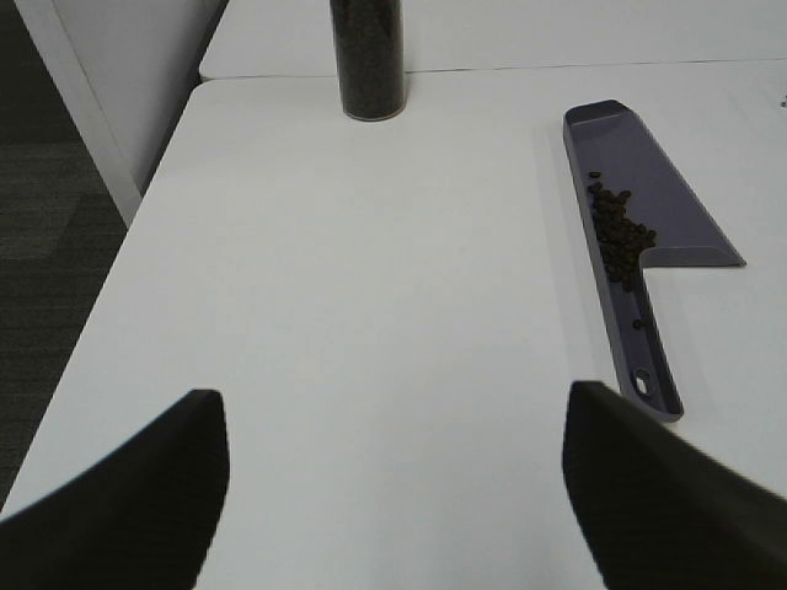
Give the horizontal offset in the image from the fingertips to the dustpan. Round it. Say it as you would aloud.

right: twenty-three centimetres

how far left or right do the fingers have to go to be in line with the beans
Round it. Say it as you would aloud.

right: nineteen centimetres

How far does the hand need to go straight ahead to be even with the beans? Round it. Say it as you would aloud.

thirty-five centimetres

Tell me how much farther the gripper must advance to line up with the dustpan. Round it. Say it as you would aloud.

thirty-seven centimetres

